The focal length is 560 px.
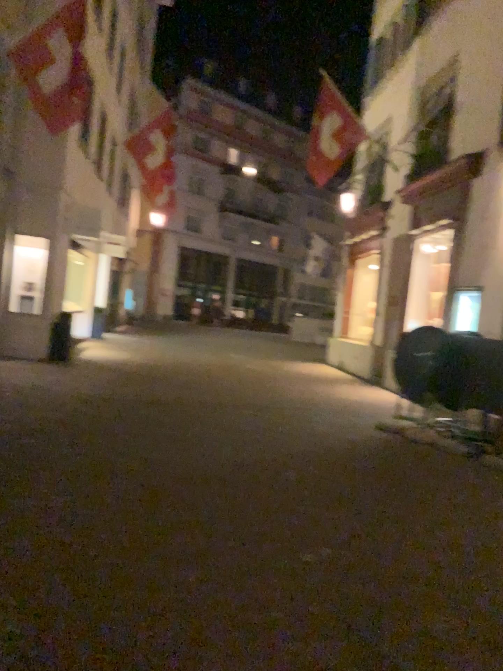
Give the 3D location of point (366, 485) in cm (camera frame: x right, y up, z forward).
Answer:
(94, -127, 455)

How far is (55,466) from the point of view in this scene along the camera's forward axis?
463cm

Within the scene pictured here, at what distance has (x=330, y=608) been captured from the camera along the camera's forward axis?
2.81 metres

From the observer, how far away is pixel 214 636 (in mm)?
2533

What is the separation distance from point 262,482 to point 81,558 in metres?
1.69

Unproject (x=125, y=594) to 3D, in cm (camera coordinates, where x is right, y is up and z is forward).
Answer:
(-62, -134, 282)

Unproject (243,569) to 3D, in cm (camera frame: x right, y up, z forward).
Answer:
(-4, -134, 314)

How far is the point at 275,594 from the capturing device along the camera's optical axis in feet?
9.51

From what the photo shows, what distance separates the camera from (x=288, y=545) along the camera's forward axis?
345cm

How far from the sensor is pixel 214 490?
14.1 feet

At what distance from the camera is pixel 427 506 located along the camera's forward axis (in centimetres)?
422

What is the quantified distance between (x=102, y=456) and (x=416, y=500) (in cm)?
266

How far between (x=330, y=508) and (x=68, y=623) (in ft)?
6.69

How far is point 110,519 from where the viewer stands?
3701 millimetres

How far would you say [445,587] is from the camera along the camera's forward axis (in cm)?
306
